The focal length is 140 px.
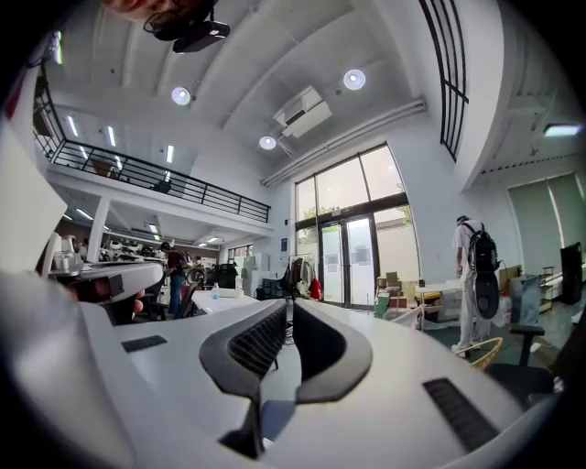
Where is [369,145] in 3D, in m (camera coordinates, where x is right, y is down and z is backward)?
(2.484, -2.799, -3.651)

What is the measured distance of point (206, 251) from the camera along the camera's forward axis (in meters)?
8.085

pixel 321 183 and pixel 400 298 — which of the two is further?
pixel 321 183

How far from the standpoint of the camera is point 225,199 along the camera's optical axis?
489.4cm

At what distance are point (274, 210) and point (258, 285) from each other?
3.303m

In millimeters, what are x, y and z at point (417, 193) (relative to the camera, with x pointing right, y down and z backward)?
(3042, -934, -2603)

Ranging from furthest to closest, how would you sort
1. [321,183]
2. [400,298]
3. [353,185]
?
[321,183], [353,185], [400,298]

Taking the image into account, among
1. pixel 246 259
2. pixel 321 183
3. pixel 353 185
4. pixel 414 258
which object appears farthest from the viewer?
pixel 246 259

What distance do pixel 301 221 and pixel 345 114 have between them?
4347 mm

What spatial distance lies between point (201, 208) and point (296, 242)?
350.6 centimetres

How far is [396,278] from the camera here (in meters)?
2.258

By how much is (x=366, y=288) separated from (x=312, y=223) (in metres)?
2.757

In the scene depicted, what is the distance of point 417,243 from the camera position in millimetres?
2565

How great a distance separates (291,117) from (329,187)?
2593 mm

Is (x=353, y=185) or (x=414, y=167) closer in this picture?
(x=414, y=167)

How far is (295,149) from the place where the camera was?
18.054 ft

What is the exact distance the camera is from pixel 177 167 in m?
5.361

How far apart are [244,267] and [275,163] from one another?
5299 mm

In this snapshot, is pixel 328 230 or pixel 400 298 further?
pixel 328 230

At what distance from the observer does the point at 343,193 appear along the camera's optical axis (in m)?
4.283

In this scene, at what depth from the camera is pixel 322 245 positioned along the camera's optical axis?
14.876 ft

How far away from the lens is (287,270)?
4.872 m

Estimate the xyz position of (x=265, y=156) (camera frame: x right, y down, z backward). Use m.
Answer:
(-1.270, -3.664, -6.081)
